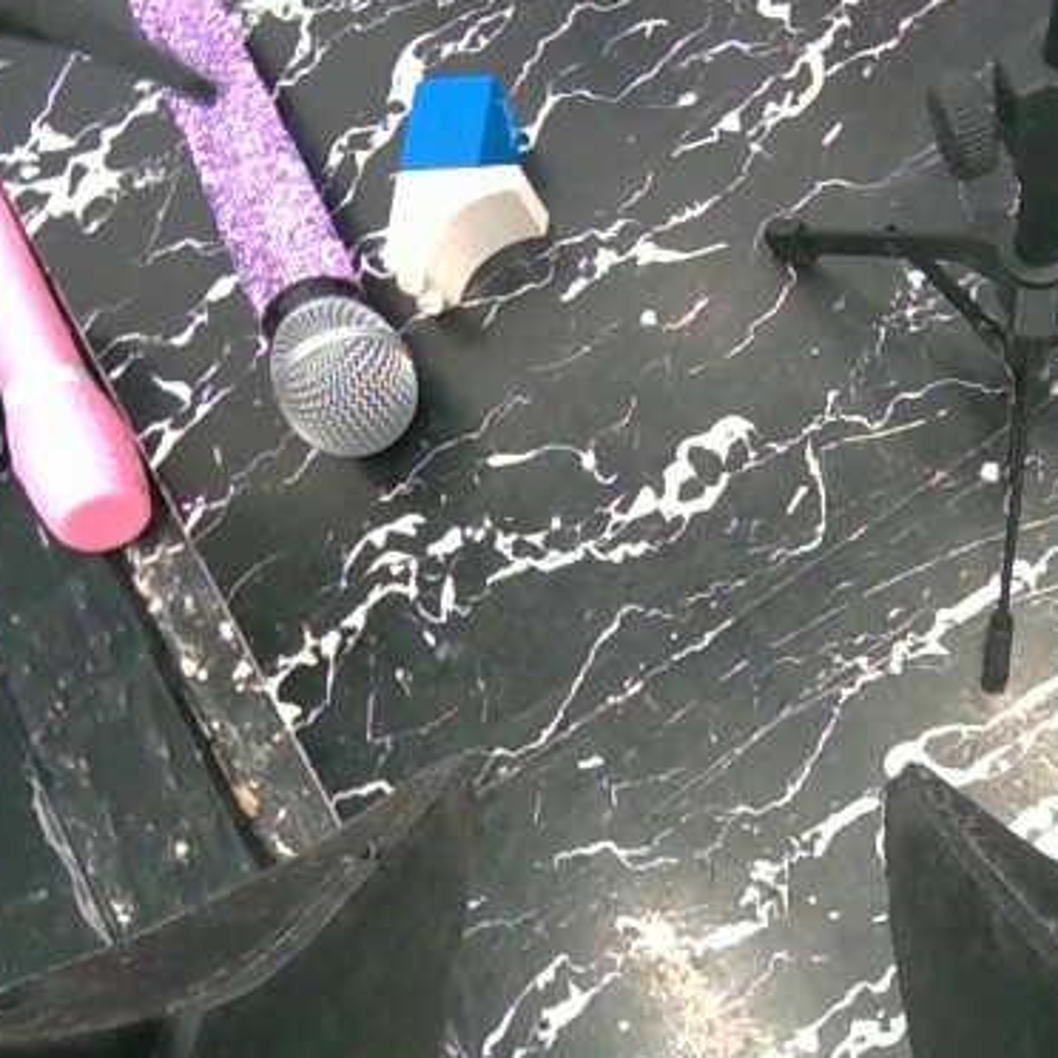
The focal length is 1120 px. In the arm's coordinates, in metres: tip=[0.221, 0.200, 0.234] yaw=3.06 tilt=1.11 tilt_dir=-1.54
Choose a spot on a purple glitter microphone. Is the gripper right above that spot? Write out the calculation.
Purple glitter microphone: at (260, 191)
Going straight down, the gripper lands at: (839, 860)
Gap right in the picture ≈ -0.204 m
Gap up in the picture ≈ 0.246 m
Picture right, in the arm's axes = (cos(yaw), sin(yaw)) = (cos(3.06), sin(3.06)) = (-0.997, 0.082)
Picture up, in the arm's axes = (-sin(yaw), cos(yaw)) = (-0.082, -0.997)
Move = gap right · picture right + gap up · picture up = -0.204 · (-0.997, 0.082) + 0.246 · (-0.082, -0.997) = (0.183, -0.262) m
Target = tip + move = (0.221, 0.200) + (0.183, -0.262) = (0.404, -0.062) m
Length of the move = √(0.183² + (-0.262)²) = 0.320 m
Lined up (within 0.02 m)? 0.320 ≥ 0.02, so no
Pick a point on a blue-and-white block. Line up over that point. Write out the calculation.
Blue-and-white block: at (459, 200)
Going straight down, the gripper lands at: (839, 860)
Gap right in the picture ≈ -0.124 m
Gap up in the picture ≈ 0.234 m
Picture right, in the arm's axes = (cos(yaw), sin(yaw)) = (cos(3.06), sin(3.06)) = (-0.997, 0.082)
Picture up, in the arm's axes = (-sin(yaw), cos(yaw)) = (-0.082, -0.997)
Move = gap right · picture right + gap up · picture up = -0.124 · (-0.997, 0.082) + 0.234 · (-0.082, -0.997) = (0.104, -0.243) m
Target = tip + move = (0.221, 0.200) + (0.104, -0.243) = (0.325, -0.043) m
Length of the move = √(0.104² + (-0.243)²) = 0.264 m
Lined up already (within 0.02 m)? 0.264 ≥ 0.02, so no
